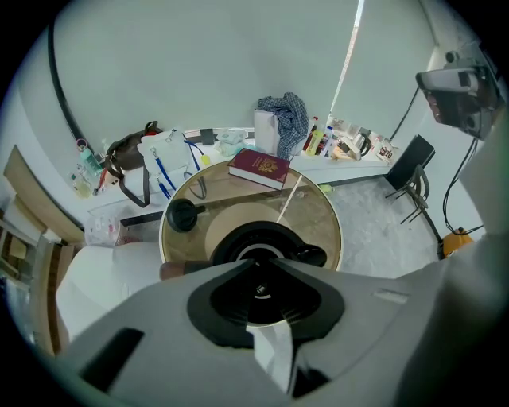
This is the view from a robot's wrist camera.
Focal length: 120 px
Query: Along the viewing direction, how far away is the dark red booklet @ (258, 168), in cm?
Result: 45.6 centimeters
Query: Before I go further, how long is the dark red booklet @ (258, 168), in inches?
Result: 8.7 inches
